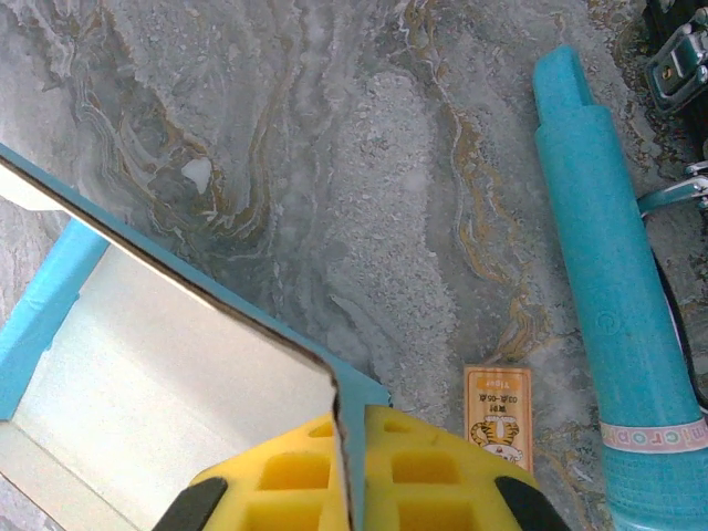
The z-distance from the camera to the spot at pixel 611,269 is 17.3 centimetres.
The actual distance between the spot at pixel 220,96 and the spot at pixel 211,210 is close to 6.9 centimetres.
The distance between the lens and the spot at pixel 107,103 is 27.4 centimetres.
